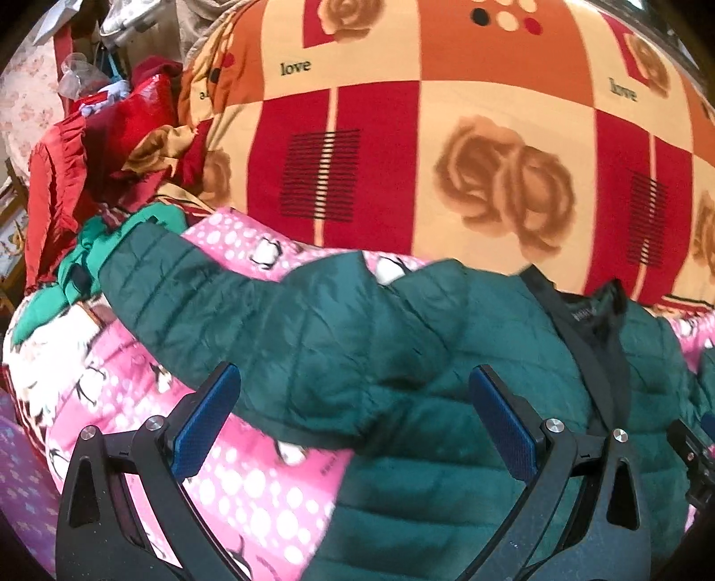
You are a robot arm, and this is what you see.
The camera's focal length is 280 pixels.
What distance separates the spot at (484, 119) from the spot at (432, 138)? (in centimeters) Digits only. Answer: 7.7
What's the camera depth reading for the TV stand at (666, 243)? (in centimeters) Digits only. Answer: not in this picture
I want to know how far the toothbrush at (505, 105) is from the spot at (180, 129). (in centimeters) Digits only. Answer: not in this picture
